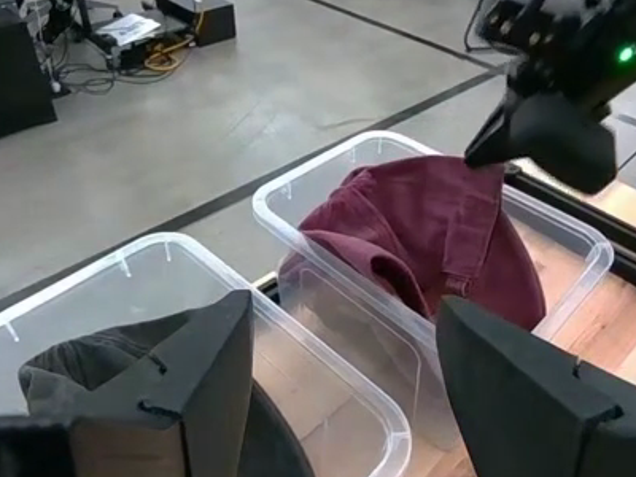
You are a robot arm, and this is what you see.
Length of the straight line joining the spot at (93, 242) and the spot at (604, 142), in cm? A rough figure will do. -> 188
More than 200 cm between the camera and the spot at (231, 37)? Write 1 for yes and 0 for no. -> 1
please estimate depth for the dark hat at pixel (135, 372)
Use cm. A rough figure will do. -> 7
Am I right that the spot at (182, 221) is closer to the camera than the spot at (0, 118), or not? Write 1 for yes and 0 for no. -> 1
Depth estimate for the spot at (604, 142), please. Use cm. A rough figure will do. -> 31
